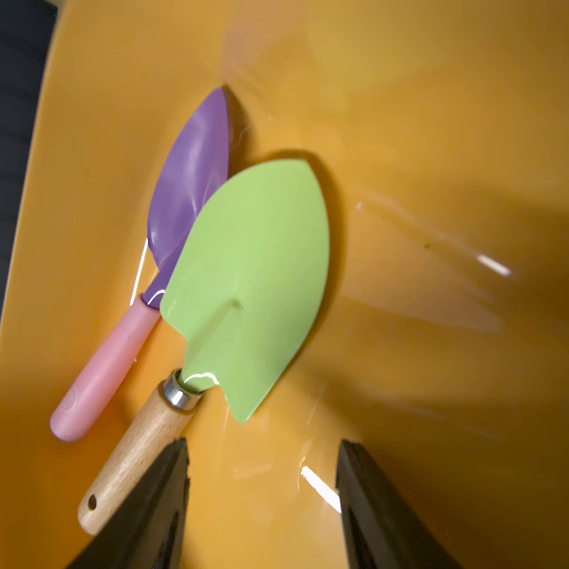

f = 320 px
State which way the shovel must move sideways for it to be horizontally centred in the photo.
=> right
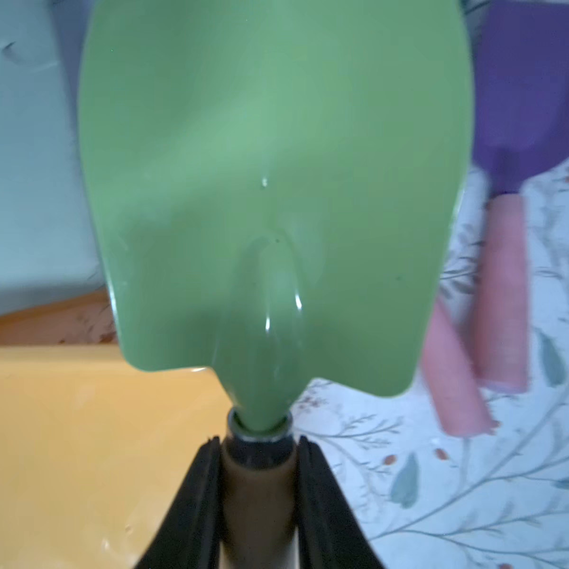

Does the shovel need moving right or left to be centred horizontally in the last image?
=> left
